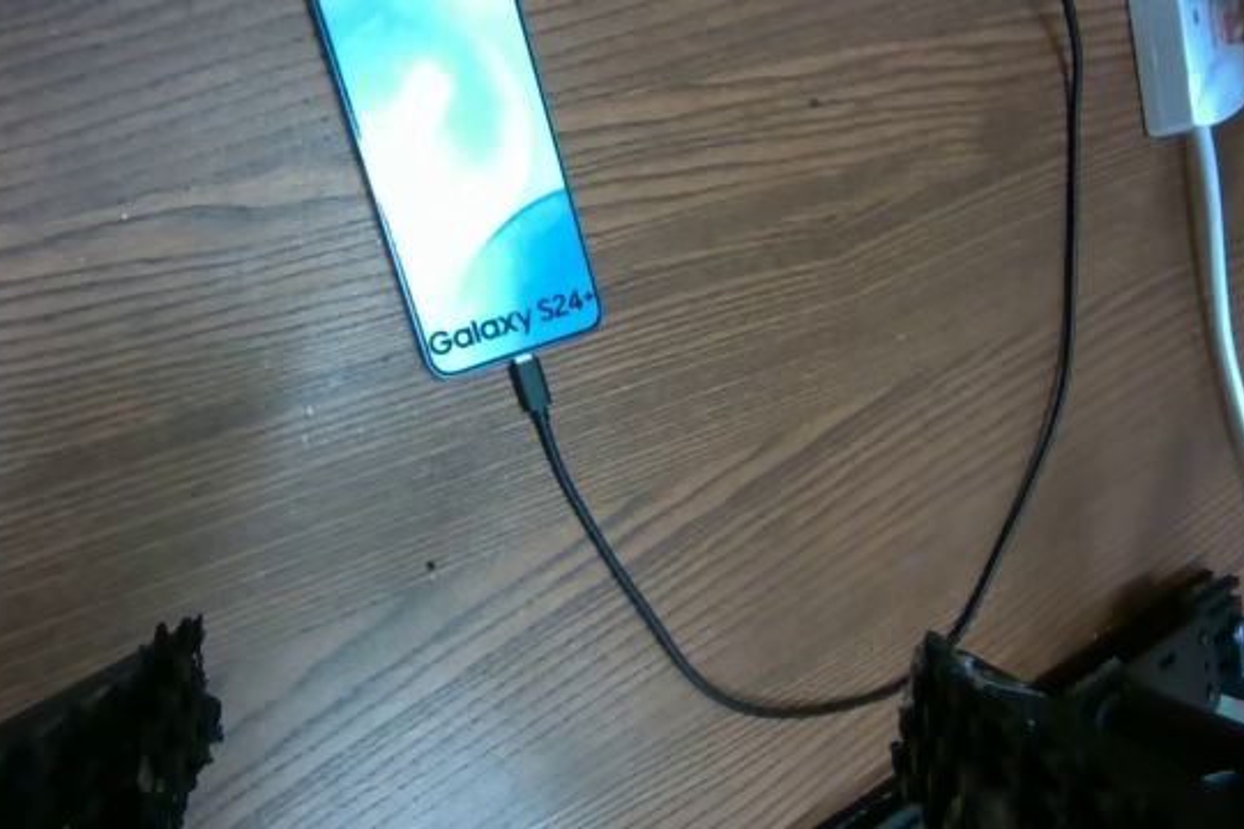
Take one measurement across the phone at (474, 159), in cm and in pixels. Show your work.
True size ≈ 7.3 cm
Opposite edges: (372, 191), (553, 136)
Size in the image = sqrt((553 - 372)^2 + (191 - 136)^2) = 189 px
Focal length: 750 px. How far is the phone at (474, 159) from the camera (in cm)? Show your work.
Distance from the camera = focal length * true size / size in the image = 750 * 7.3 / 189 = 29.0 cm
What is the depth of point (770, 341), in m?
0.348
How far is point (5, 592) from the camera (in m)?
0.243
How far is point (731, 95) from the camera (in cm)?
32.9
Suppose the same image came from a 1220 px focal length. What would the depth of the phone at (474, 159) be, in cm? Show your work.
Distance from the camera = focal length * true size / size in the image = 1220 * 7.3 / 189 = 47.1 cm
